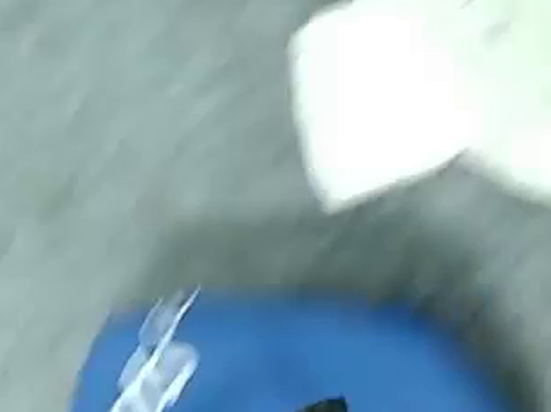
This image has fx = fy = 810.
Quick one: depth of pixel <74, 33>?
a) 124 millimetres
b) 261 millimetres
b

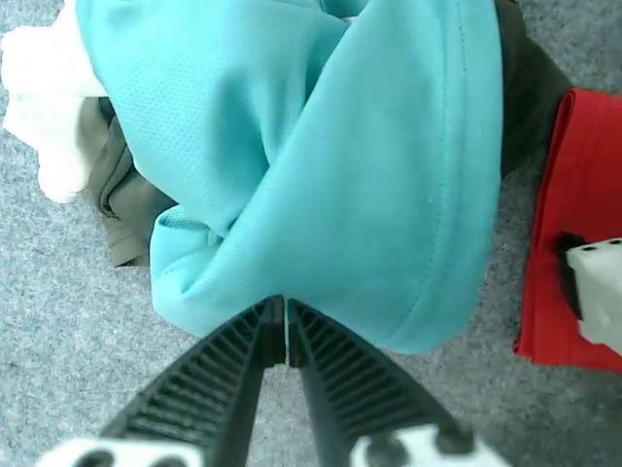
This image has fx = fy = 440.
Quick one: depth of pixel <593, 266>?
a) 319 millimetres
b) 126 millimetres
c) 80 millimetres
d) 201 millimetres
d

